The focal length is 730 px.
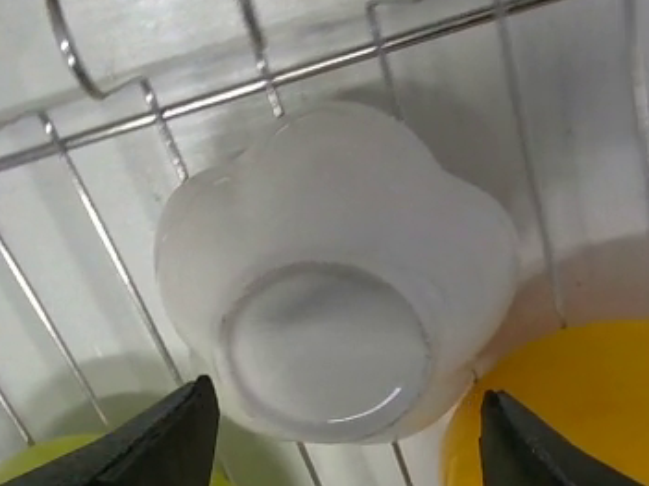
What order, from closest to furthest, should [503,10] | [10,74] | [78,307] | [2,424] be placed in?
1. [503,10]
2. [10,74]
3. [78,307]
4. [2,424]

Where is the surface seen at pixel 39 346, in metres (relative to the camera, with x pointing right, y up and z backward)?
(-0.101, -0.037, -0.262)

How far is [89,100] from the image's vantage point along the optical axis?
0.738ft

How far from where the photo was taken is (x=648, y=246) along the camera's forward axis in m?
0.220

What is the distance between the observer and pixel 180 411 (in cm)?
12.6

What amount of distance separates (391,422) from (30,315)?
0.481ft

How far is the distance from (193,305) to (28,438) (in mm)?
139

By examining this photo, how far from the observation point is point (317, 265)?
0.159 metres

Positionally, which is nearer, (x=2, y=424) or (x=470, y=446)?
(x=470, y=446)

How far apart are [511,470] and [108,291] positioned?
6.78 inches

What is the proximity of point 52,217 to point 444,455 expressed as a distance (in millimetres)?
147

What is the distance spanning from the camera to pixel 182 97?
221 mm

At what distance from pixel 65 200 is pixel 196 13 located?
2.92 inches

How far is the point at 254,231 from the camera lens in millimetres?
167

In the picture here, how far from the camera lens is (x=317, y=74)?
0.699 ft

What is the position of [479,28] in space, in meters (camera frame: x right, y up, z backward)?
(0.043, 0.059, -0.203)

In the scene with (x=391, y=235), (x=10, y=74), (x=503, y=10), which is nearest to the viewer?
(x=391, y=235)

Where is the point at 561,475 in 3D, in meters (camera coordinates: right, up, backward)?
(0.031, -0.031, -0.091)

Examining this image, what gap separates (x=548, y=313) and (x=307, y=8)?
0.120 m

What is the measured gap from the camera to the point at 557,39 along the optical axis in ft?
0.661

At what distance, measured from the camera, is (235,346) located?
0.556 ft

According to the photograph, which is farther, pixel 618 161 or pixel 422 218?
pixel 618 161

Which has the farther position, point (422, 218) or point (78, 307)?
point (78, 307)
